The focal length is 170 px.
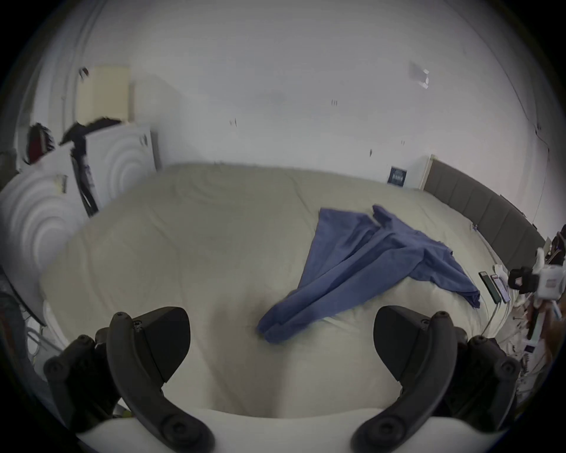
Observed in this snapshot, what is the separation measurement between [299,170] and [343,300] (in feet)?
2.80

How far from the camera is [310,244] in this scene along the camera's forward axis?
0.41 m

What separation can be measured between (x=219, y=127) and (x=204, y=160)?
26.5cm

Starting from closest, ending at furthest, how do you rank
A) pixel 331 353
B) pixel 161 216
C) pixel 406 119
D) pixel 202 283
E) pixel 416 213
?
pixel 331 353
pixel 202 283
pixel 161 216
pixel 416 213
pixel 406 119

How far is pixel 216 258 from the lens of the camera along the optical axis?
1.112 feet

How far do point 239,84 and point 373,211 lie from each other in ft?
3.48

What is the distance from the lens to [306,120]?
0.93m

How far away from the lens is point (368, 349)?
8.00 inches

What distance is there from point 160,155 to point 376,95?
165.1cm

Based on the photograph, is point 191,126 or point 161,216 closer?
point 161,216

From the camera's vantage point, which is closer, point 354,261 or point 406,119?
point 354,261

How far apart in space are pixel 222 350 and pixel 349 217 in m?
0.47

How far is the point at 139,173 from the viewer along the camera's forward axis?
77.4 cm

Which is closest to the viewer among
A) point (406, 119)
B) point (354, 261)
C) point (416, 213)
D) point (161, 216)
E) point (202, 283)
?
point (202, 283)

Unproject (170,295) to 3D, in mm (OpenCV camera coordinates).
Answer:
(-208, 126, 247)

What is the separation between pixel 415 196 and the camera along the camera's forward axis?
0.89m

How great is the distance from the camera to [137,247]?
32.1cm

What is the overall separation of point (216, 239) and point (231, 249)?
2.11 inches

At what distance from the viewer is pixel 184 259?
0.32 m

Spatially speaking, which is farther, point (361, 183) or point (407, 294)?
point (361, 183)

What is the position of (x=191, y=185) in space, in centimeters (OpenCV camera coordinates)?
(-39.5, -17.8, 63.6)

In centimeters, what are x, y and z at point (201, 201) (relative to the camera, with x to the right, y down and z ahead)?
(-28.4, -9.0, 53.1)

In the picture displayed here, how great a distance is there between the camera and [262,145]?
102.8cm
